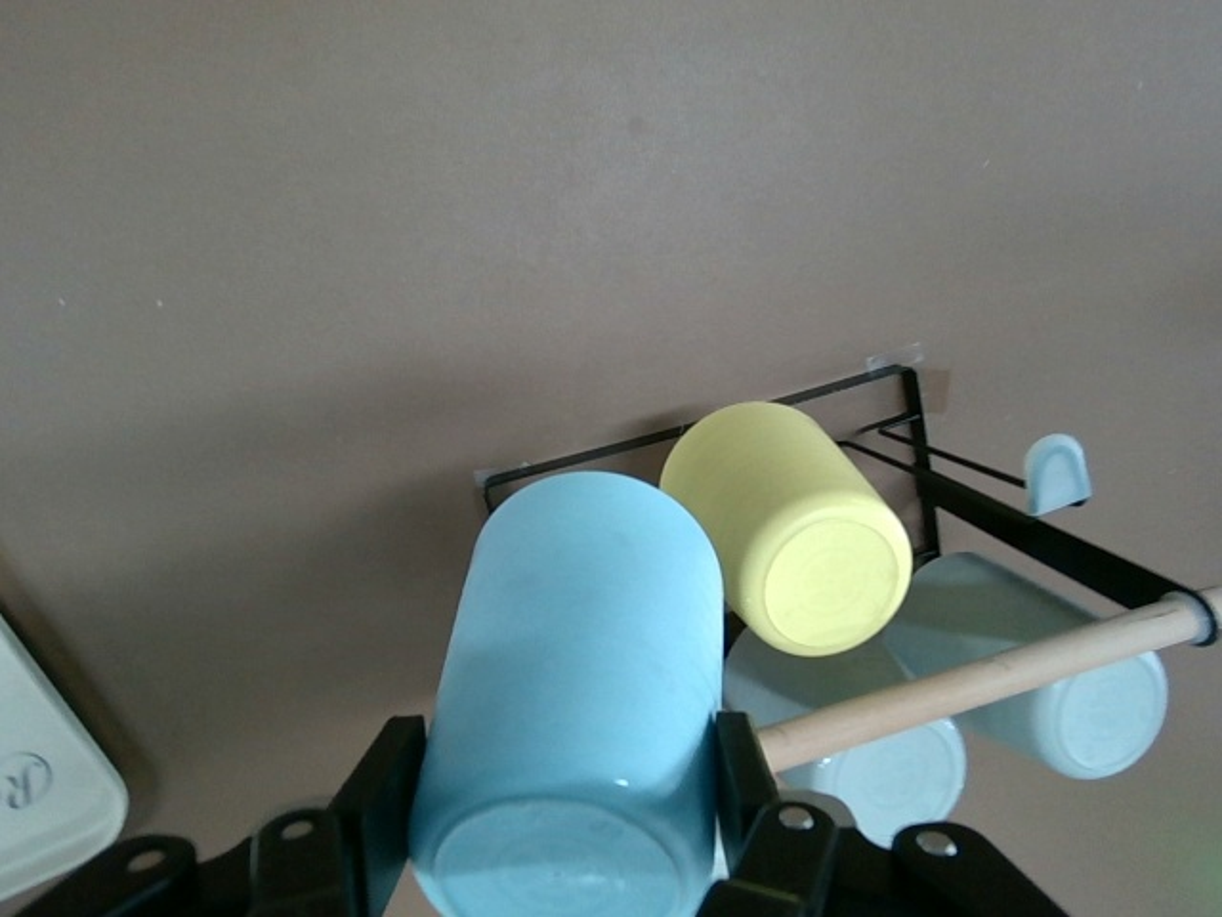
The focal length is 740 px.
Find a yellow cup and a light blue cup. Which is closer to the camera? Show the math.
Yellow cup: at (812, 549), depth ≈ 22.8 cm
Light blue cup: at (566, 791), depth ≈ 11.6 cm
Compare the depths: 11.6 < 22.8
Answer: light blue cup
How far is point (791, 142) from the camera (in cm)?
35.3
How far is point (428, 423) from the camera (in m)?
0.357
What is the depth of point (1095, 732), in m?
0.254
